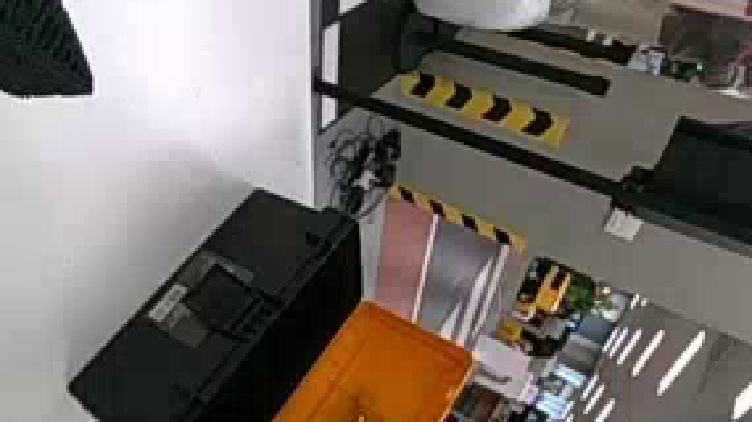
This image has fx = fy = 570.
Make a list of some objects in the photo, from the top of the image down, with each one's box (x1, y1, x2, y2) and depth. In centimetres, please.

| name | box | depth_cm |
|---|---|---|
| black cable bundle | [327, 116, 401, 219] | 275.8 |
| yellow machine | [536, 266, 573, 314] | 1067.7 |

